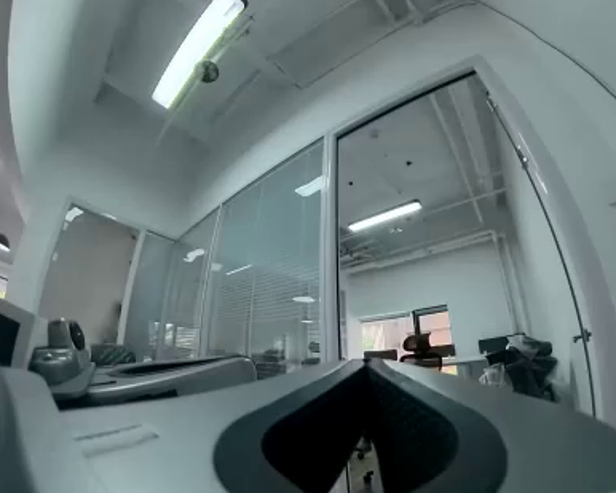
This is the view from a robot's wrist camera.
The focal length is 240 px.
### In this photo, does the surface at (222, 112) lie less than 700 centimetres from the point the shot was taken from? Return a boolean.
True

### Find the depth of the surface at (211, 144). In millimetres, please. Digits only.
3607

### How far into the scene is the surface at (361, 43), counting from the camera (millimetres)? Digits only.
1762

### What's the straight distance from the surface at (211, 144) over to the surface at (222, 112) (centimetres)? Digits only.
71.2

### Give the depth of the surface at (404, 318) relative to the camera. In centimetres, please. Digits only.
491.9

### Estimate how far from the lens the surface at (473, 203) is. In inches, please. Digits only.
158.3

